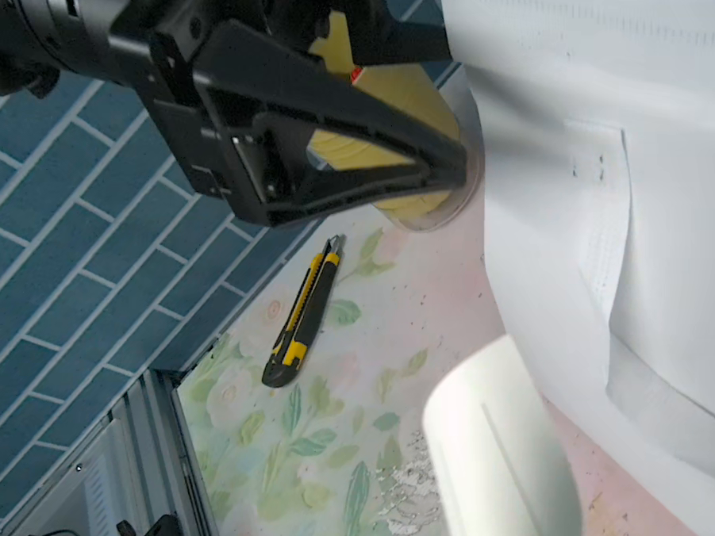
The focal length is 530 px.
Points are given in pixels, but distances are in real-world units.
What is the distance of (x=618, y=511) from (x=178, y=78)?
31.2 centimetres

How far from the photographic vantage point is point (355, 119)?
172mm

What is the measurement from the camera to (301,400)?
54.2 cm

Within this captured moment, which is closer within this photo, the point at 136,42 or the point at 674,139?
the point at 674,139

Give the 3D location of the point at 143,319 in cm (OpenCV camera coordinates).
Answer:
(-24.0, 6.4, 71.6)

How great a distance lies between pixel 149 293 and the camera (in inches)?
27.60

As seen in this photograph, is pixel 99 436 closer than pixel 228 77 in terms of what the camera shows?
No

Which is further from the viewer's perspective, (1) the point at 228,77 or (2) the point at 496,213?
(2) the point at 496,213

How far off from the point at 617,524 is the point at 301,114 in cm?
28.9

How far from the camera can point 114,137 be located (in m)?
0.612

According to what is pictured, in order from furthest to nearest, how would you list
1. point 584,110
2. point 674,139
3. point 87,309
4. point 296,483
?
point 87,309
point 296,483
point 584,110
point 674,139

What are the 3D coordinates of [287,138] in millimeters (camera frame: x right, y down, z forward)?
(-19, -36, 185)

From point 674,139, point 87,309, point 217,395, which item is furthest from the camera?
point 87,309

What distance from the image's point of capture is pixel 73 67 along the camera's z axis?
21.8 cm

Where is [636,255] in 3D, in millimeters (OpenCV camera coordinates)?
(100, -5, 178)

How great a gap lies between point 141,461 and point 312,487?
266 mm

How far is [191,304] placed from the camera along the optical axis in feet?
2.392

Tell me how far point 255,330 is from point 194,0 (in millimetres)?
498

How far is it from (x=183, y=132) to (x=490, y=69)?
9.4 cm

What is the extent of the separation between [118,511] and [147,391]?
0.432ft

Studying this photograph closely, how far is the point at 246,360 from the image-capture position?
631 mm

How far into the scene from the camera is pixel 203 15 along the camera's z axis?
0.171 meters

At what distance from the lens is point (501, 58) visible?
0.166 metres
